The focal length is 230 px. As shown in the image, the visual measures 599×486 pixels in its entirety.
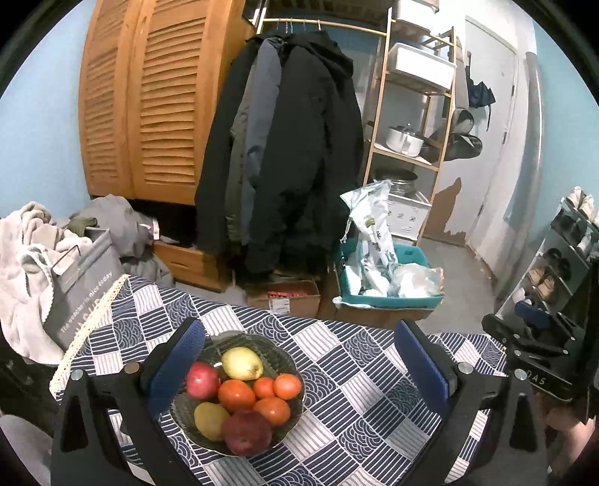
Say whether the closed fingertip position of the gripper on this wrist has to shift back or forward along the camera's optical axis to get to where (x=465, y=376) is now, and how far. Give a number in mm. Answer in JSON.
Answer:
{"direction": "back", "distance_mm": 73}

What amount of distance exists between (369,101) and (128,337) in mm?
1184

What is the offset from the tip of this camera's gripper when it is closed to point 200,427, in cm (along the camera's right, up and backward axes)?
(-14.8, -23.4, -12.1)

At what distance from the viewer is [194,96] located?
51.7 cm

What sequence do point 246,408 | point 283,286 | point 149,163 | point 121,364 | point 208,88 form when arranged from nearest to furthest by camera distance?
point 246,408, point 121,364, point 208,88, point 149,163, point 283,286

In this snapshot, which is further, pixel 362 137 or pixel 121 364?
pixel 362 137

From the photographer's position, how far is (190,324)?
0.094 metres

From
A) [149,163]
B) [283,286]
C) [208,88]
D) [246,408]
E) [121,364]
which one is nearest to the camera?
[246,408]

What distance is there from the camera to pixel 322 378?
1.249ft

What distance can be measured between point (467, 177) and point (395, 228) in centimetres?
117.4

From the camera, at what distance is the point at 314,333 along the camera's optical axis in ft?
1.505

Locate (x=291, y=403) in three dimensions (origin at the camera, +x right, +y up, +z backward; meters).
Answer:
(-0.011, -0.248, -0.318)

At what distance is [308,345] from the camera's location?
44.2cm

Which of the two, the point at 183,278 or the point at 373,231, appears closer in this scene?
the point at 373,231

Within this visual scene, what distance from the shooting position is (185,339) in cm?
8.8

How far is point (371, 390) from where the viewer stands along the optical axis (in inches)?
14.88

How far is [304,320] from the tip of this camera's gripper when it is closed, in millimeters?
374

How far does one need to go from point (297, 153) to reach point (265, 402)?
537 millimetres

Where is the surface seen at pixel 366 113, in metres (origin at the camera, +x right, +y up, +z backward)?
(0.308, 0.628, -0.867)

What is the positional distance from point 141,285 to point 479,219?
2.243m

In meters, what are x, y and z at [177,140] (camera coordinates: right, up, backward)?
(-0.389, 0.362, -0.606)

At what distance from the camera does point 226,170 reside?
0.583m

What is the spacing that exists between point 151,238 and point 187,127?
51.3 cm

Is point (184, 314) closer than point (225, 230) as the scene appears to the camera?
Yes

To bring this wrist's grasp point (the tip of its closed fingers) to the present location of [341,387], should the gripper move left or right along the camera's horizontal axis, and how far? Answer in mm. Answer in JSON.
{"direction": "right", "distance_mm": 80}

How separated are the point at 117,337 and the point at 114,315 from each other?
0.061m

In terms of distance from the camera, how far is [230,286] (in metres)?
1.021
